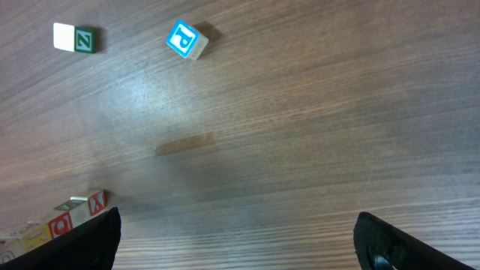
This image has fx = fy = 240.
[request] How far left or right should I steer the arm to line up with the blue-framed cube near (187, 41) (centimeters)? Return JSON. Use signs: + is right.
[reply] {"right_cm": -5.4}
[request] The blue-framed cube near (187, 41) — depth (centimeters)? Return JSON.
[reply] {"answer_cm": 25.8}
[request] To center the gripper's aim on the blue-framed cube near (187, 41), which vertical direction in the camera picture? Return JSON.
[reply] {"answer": "up"}
